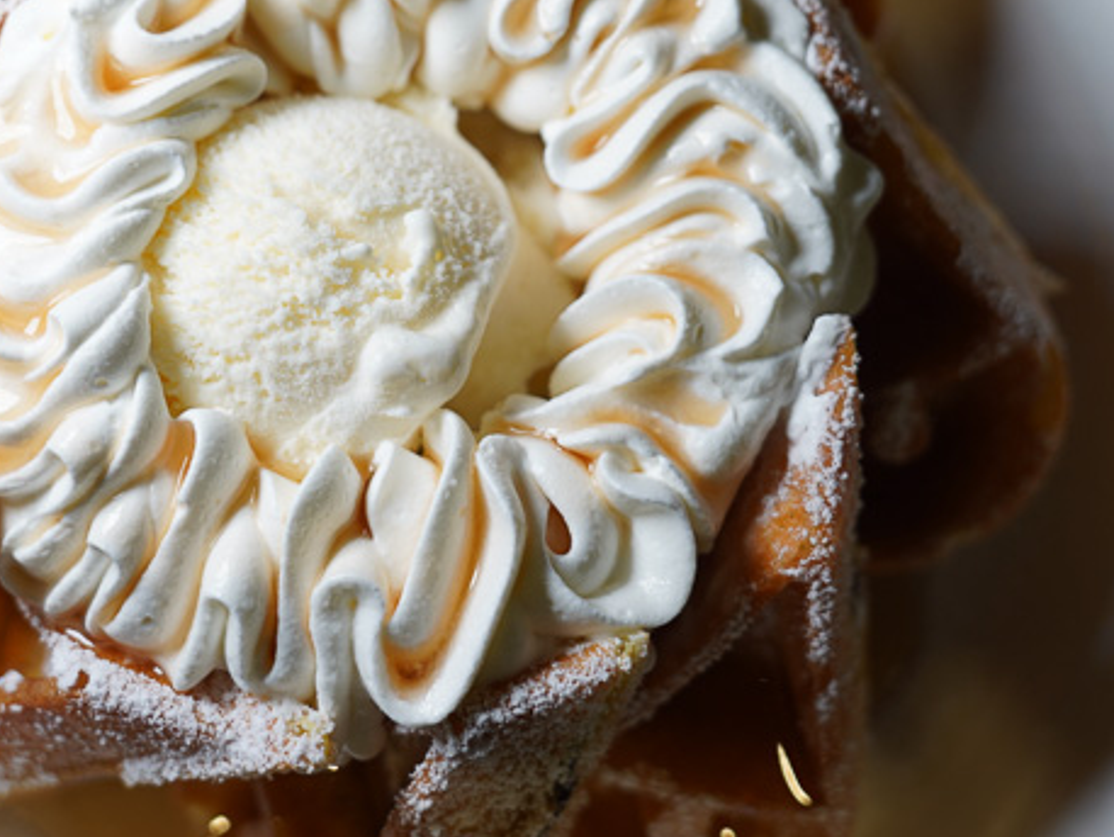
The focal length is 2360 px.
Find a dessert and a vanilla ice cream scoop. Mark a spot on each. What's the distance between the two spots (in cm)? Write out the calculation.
Dessert: at (402, 332), depth ≈ 29.0 cm
Vanilla ice cream scoop: at (324, 276), depth ≈ 29.2 cm
Difference across the image ≈ 1.2 cm
Depth difference = 29.2 − 29.0 = 0.2 cm
Distance = √(difference across the image² + depth difference²) = √(1.2² + 0.2²) = 1.2 cm
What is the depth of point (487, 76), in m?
0.310
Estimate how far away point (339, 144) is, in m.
0.299
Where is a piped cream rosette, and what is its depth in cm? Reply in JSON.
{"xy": [378, 23], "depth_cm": 30.3}
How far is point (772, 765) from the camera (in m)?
0.319
